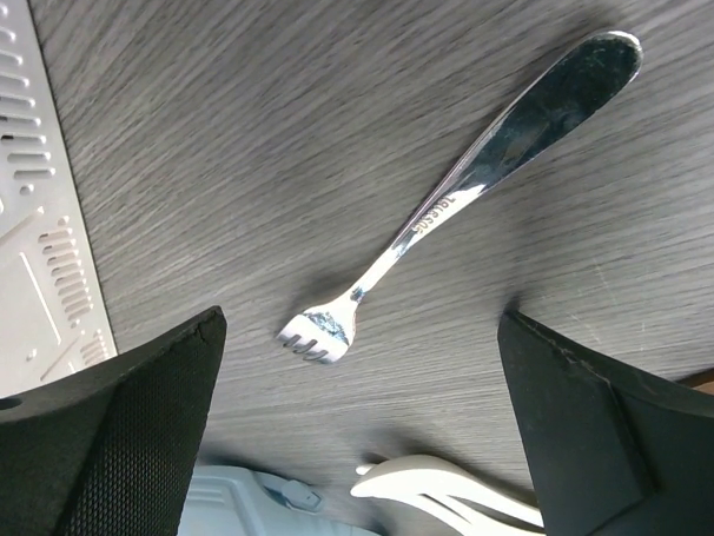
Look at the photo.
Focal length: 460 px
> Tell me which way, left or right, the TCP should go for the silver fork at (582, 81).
right
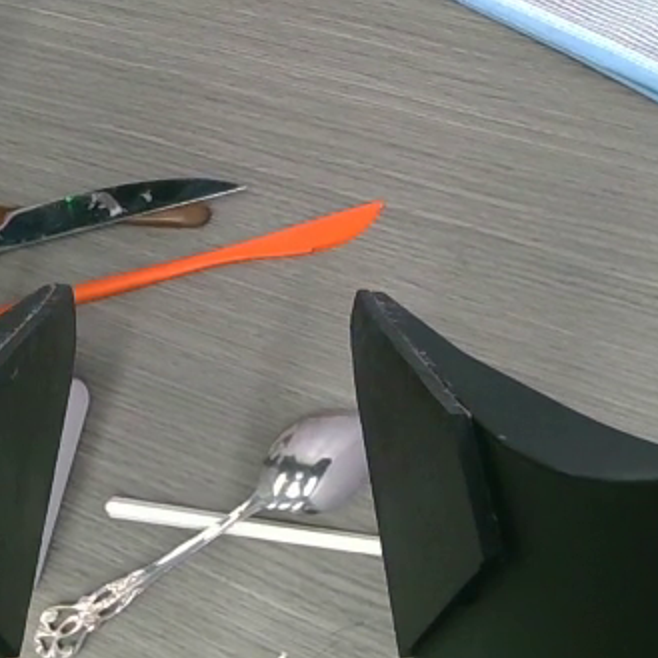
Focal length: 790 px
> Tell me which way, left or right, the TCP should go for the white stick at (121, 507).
left
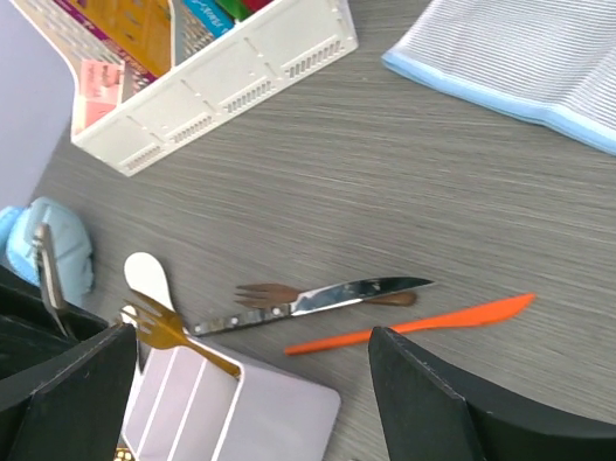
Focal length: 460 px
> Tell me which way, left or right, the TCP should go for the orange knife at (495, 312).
right
